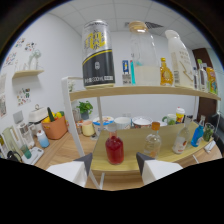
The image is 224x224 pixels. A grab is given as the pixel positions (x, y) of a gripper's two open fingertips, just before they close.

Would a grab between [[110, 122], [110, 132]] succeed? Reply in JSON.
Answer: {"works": false, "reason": "misses"}

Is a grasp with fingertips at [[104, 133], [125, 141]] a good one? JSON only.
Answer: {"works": true}

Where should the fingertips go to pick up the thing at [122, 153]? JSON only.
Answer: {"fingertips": [[96, 141], [128, 137]]}

